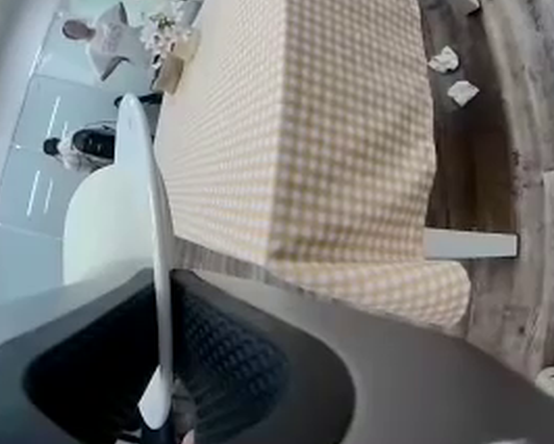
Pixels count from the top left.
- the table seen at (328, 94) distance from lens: 428 millimeters
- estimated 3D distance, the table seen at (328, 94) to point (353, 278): 240 millimeters
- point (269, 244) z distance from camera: 390 millimeters
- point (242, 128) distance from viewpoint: 494 millimeters
